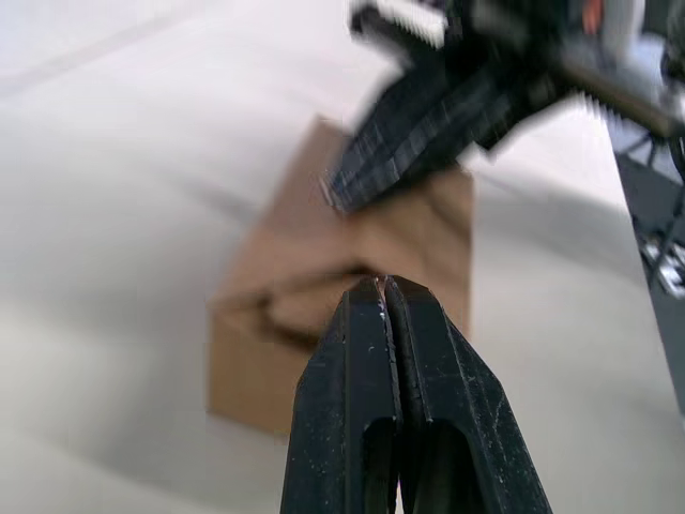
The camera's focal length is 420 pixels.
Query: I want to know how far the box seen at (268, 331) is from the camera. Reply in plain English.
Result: Approximately 10.5 cm.
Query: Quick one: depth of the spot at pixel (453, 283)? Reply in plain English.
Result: Looks like 12.9 cm.
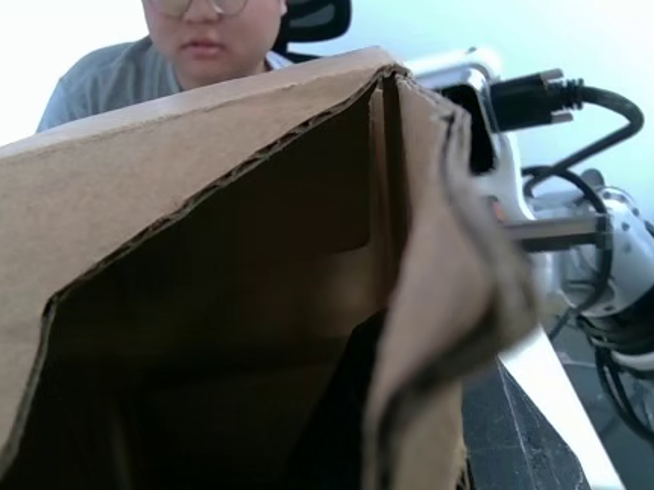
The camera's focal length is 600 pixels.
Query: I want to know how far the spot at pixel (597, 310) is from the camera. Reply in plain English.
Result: Approximately 32.9 cm.
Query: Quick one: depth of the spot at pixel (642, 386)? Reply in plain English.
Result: Looks like 37.8 cm.
